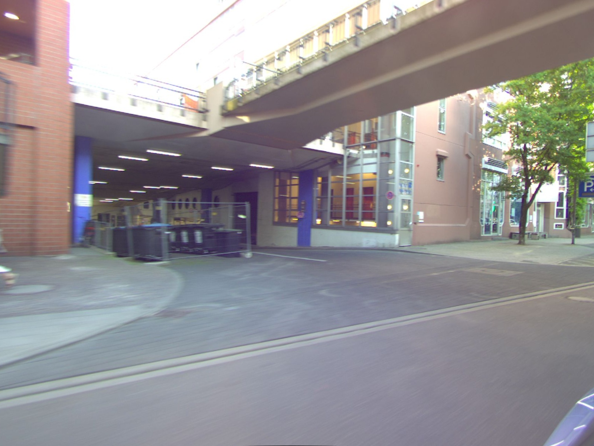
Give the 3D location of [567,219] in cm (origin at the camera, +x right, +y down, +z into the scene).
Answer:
(2243, -32, 3080)

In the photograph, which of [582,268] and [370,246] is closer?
[582,268]

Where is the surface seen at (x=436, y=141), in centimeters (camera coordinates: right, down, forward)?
(748, -422, 1986)

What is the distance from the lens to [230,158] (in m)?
19.1

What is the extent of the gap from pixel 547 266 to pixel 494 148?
14.9 metres

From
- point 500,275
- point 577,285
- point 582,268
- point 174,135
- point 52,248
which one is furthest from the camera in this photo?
point 174,135

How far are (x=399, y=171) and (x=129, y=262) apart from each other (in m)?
12.4

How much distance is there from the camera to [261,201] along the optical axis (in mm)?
26332

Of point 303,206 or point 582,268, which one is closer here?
point 582,268

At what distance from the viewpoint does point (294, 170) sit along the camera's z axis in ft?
77.4

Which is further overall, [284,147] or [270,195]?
[270,195]

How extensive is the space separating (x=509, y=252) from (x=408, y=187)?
204 inches

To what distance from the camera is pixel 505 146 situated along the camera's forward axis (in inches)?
1012

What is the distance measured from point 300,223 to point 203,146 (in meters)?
8.67

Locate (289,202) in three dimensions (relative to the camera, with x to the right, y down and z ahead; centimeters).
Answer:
(-65, -159, 2974)

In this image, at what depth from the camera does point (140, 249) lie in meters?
13.5

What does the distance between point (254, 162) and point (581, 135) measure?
16.2 metres

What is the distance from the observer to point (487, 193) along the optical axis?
78.7ft

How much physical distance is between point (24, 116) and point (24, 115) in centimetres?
4

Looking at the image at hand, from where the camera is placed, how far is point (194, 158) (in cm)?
2008

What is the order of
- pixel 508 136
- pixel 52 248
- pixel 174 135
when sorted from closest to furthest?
1. pixel 52 248
2. pixel 174 135
3. pixel 508 136

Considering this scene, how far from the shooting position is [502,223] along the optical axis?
25698 mm

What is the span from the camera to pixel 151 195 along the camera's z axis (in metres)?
41.0
